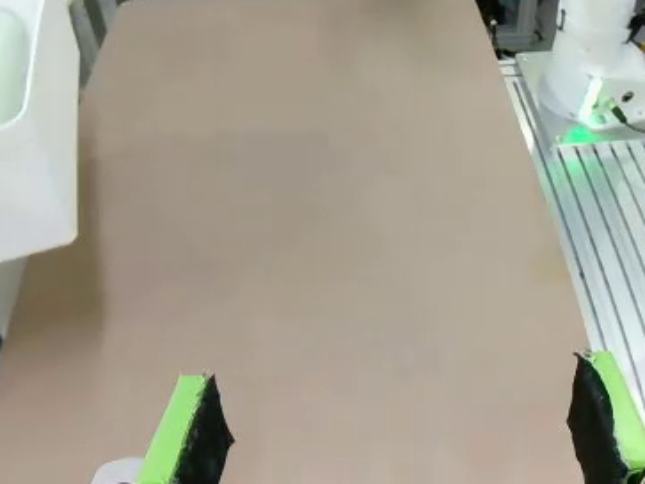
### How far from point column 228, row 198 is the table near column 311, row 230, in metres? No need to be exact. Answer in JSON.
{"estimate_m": 0.11}

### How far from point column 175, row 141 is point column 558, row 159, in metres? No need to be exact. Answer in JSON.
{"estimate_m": 0.56}

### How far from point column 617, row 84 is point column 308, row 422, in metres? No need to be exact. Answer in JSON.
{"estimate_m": 0.71}

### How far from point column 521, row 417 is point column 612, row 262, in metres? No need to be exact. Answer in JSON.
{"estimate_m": 0.35}

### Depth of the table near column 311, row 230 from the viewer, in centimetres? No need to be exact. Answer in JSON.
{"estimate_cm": 70}

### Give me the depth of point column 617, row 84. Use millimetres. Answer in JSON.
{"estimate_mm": 909}

